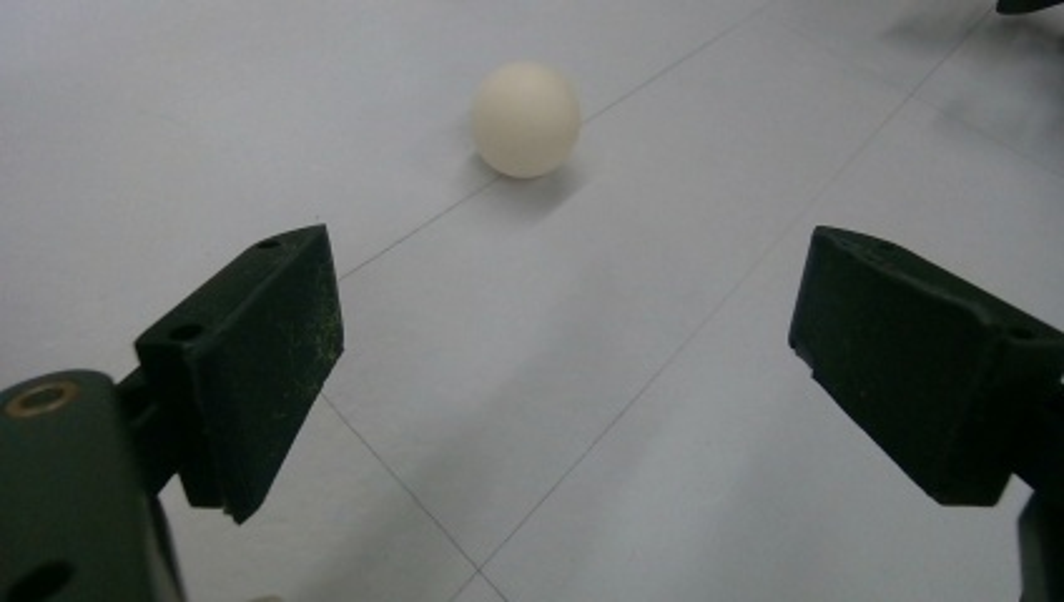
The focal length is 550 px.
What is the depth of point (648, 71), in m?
0.26
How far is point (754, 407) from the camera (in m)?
0.17
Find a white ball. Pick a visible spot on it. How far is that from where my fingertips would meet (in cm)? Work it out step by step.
Where the fingertips would meet: at (555, 277), depth ≈ 10.8 cm
White ball: at (525, 106), depth ≈ 17.9 cm
Forward = object depth - fingertip depth = 17.9 - 10.8 = 7.1 cm
Right of the fingertips ≈ -0.7 cm
Down from the fingertips ≈ -5.9 cm
Distance = √(forward² + right² + down²) = √(7.1² + (-0.7)² + (-5.9)²) = 9.3 cm
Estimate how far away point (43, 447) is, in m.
0.06
